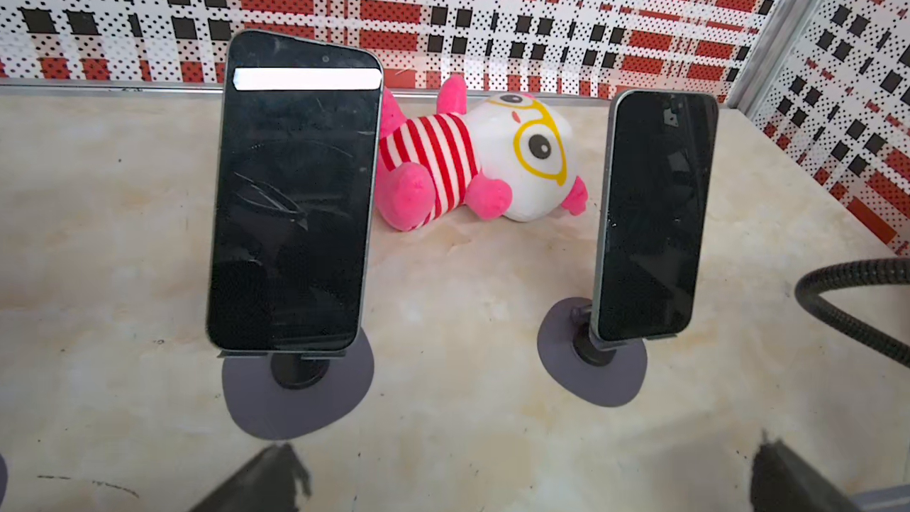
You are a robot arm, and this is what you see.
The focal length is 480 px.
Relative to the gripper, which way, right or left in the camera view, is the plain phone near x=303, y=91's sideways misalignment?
left
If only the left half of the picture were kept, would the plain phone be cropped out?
no
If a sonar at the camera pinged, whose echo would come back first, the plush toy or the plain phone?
the plain phone
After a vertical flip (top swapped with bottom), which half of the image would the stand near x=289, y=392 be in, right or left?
left
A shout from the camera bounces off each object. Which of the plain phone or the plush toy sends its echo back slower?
the plush toy
